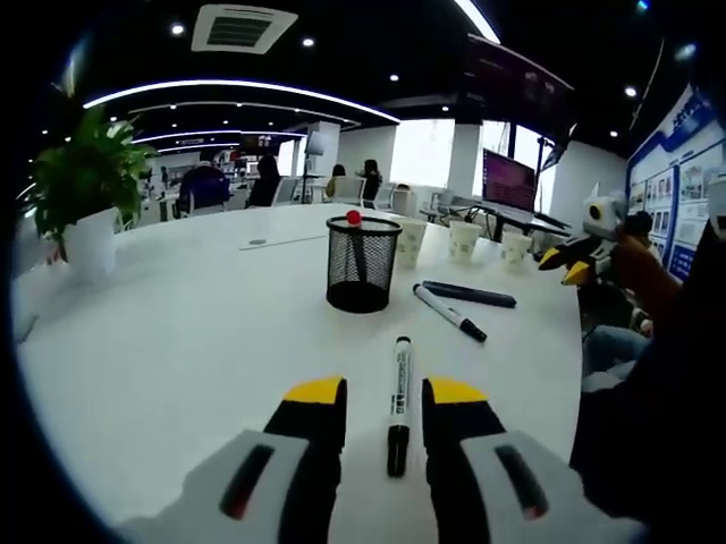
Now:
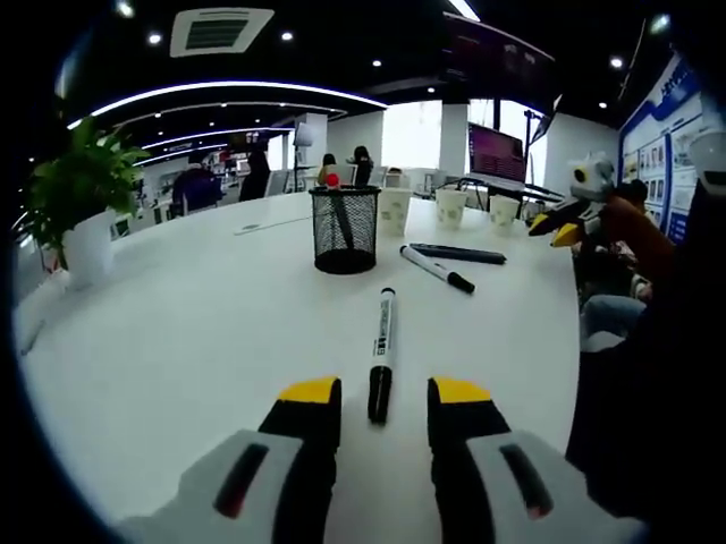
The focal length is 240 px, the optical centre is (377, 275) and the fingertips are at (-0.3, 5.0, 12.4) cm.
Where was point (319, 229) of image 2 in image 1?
[334, 260]
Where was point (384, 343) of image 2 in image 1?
[402, 401]
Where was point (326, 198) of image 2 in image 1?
[345, 234]
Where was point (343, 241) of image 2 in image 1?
[356, 273]
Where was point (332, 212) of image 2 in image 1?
[350, 247]
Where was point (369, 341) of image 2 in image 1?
[384, 392]
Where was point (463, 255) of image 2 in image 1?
[475, 296]
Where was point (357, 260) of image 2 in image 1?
[371, 296]
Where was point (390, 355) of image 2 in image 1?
[408, 413]
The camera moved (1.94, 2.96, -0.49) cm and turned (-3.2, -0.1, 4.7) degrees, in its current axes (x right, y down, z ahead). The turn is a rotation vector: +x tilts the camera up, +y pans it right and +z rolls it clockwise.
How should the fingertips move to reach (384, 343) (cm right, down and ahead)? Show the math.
Same point in image 1: (402, 401)
Lens distortion: too large to triangulate
Estimated depth: about 16.0 cm
Right of the camera: about 0.4 cm
Down from the camera: about 4.7 cm
From the fingertips = (right, down, depth) - fingertips = (0.4, 4.7, 16.0) - (-0.3, 5.0, 12.4) = (0.7, -0.3, 3.6) cm
Between the fingers? no
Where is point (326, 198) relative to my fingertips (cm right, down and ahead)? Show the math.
Same point in image 1: (345, 234)
Lens distortion: too large to triangulate
Estimated depth: about 24.6 cm
Right of the camera: about -5.6 cm
Down from the camera: about -8.2 cm
From the fingertips = (right, down, depth) - fingertips = (-5.6, -8.2, 24.6) - (-0.3, 5.0, 12.4) = (-5.3, -13.2, 12.2) cm
Between the fingers? no
